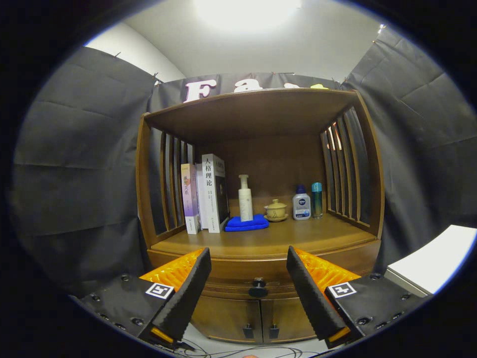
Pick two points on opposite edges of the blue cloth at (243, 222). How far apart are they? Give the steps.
Real size ≈ 12.7 cm
Endpoints: (226, 225), (267, 220)
Size in pixels = √((267 - 226)² + (225 - 220)²) = 41 px
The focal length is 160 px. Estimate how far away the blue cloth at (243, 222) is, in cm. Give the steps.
Depth = focal length · real size / size in pixels = 160 · 12.7 / 41 = 49.6 cm
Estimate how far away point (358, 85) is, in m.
1.038
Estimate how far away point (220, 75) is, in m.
1.262
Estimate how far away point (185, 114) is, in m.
0.361
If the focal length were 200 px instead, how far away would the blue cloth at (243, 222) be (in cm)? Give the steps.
Depth = focal length · real size / size in pixels = 200 · 12.7 / 41 = 62.0 cm
